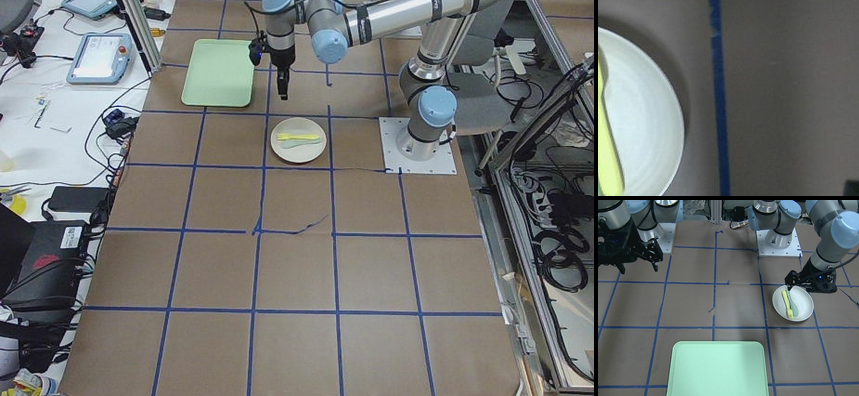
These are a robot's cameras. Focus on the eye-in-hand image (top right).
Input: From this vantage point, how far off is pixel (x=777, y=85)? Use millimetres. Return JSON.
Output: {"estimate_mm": 413}
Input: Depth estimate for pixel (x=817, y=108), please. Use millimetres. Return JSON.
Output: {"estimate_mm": 424}
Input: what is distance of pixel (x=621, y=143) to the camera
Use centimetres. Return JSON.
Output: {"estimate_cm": 41.2}
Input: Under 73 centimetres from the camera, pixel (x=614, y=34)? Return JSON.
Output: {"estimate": true}
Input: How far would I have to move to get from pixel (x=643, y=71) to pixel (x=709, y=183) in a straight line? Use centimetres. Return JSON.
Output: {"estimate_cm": 13.2}
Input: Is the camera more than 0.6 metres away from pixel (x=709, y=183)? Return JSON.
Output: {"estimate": false}
